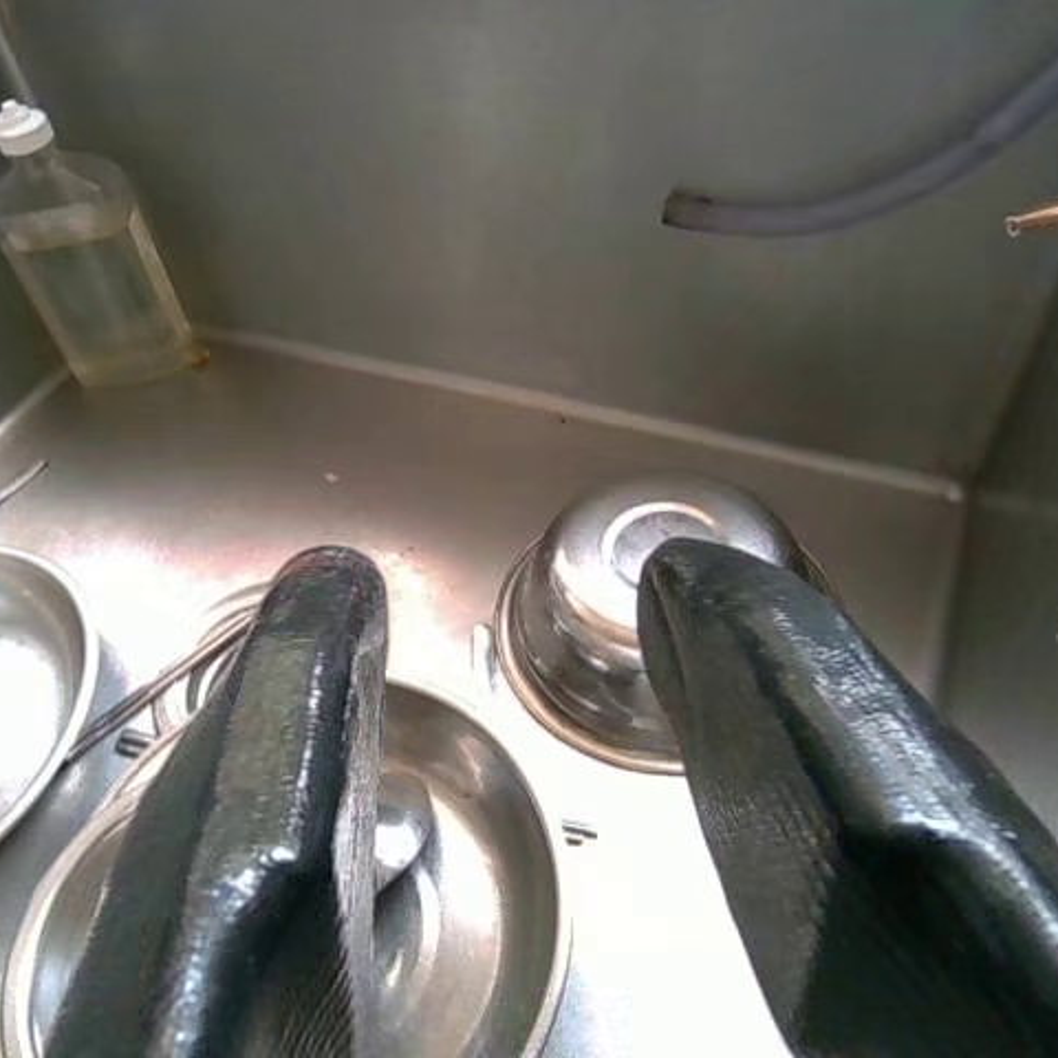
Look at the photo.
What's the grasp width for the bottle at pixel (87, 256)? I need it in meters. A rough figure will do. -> About 0.08 meters, judging by the image.
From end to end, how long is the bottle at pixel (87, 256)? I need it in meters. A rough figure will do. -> Best guess, 0.17 meters.
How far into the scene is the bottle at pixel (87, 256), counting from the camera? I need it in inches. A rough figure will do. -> I'd estimate 20 inches.
